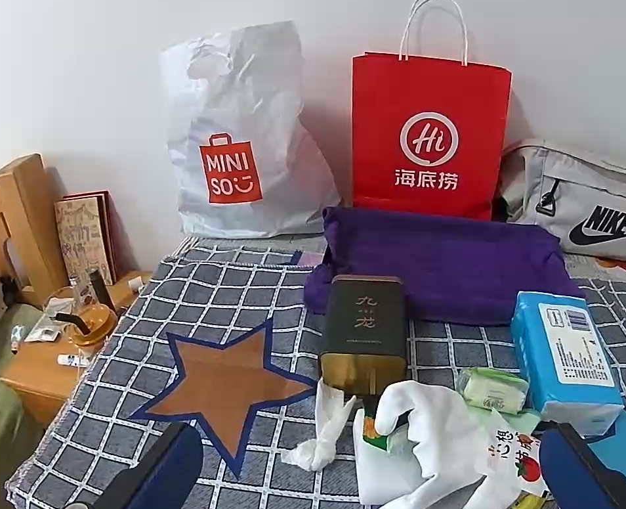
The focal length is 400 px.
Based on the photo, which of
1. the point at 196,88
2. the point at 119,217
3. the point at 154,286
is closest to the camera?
the point at 196,88

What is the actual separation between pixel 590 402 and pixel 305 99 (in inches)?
24.64

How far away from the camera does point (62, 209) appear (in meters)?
0.827

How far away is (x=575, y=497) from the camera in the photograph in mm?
68

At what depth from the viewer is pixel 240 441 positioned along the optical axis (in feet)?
1.096

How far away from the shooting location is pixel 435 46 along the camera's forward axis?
1.945 feet

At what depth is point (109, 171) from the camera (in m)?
0.810

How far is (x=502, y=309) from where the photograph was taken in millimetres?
428

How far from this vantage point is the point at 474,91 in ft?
1.681

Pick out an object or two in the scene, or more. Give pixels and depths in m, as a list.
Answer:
- white glove [430, 460]: 0.244 m
- folded purple towel [444, 262]: 0.556 m
- crumpled tissue [323, 433]: 0.321 m
- green wipes pack [490, 388]: 0.298 m
- blue tissue pack [565, 353]: 0.325 m
- red paper bag [427, 131]: 0.556 m

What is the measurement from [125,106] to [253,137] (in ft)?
1.337

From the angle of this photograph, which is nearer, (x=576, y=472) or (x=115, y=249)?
(x=576, y=472)

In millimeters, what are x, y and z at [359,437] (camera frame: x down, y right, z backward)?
(149, 35, -305)

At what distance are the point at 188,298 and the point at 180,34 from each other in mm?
489

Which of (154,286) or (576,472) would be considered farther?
(154,286)

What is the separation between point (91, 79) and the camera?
0.703 meters

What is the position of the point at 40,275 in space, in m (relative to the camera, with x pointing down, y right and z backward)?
(0.024, -0.679, -0.833)

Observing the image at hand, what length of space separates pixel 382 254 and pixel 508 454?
1.204 feet
